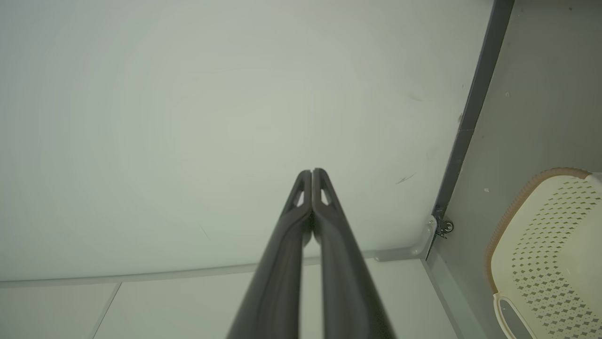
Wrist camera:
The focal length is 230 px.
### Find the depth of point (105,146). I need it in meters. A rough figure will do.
0.57 m.

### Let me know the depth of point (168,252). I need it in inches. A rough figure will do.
32 in.

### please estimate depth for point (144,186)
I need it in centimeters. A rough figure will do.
65 cm.

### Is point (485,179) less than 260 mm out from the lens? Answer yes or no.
No.

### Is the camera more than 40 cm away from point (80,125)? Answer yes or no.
Yes.

